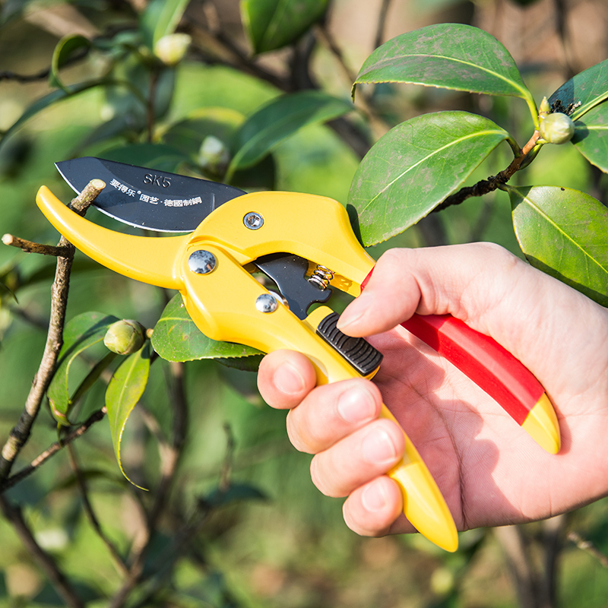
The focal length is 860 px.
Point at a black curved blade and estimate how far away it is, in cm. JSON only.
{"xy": [147, 193], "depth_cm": 29.2}
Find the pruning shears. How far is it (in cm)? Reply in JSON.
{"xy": [299, 283], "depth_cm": 29.9}
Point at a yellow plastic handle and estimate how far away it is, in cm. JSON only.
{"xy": [240, 296], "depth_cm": 28.4}
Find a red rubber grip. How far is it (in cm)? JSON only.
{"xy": [480, 362], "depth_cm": 28.6}
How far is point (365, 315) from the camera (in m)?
0.283
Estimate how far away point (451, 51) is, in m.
0.283
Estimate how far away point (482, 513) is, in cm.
32.1
